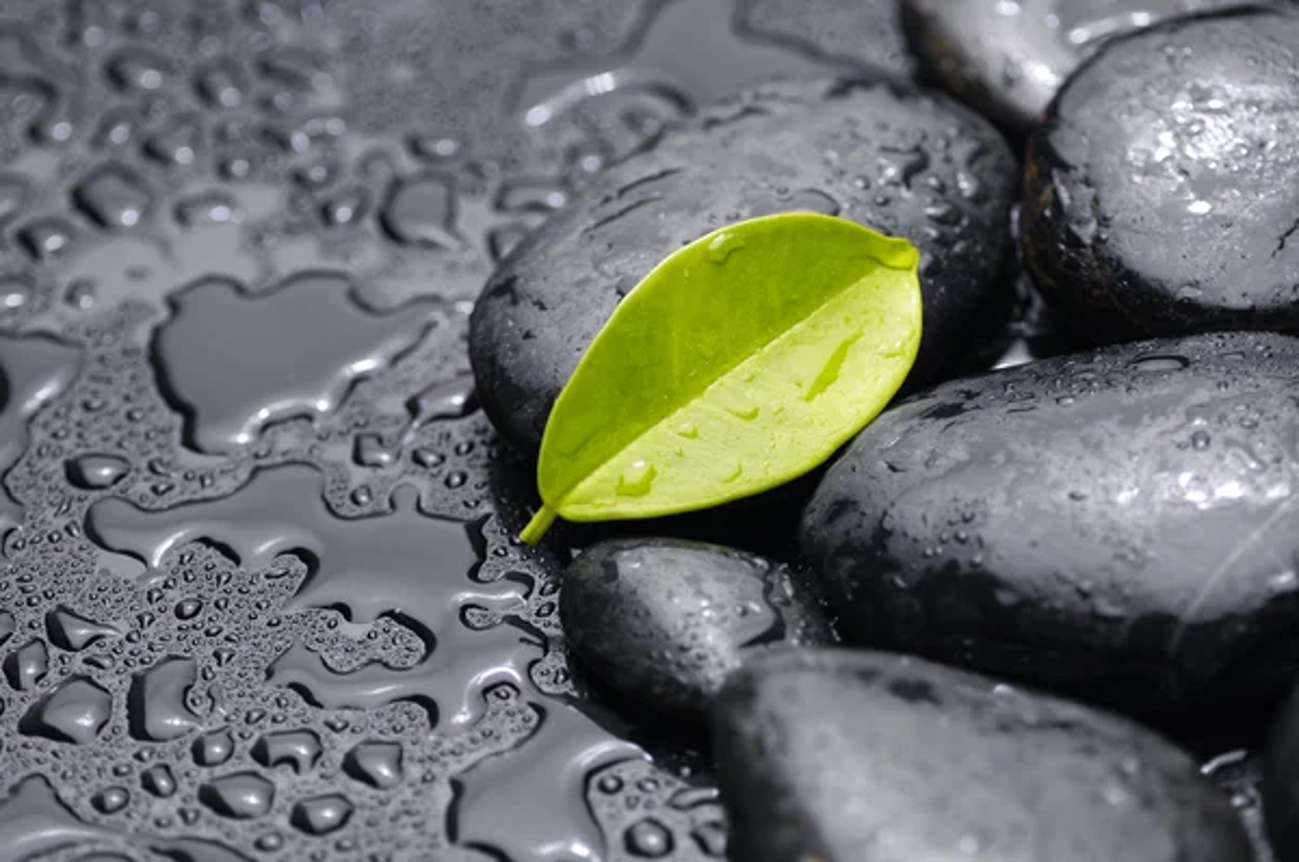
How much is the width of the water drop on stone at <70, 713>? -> roughly 0.007 metres
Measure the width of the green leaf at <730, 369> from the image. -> roughly 0.029 metres
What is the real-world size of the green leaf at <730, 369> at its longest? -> roughly 0.057 metres
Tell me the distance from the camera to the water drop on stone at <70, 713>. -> roughly 0.270 metres
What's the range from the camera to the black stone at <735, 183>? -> roughly 0.293 metres
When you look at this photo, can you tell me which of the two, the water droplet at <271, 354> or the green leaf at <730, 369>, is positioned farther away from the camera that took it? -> the water droplet
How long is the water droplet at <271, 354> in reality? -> roughly 0.037 metres
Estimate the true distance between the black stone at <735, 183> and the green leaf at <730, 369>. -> roughly 0.033 metres
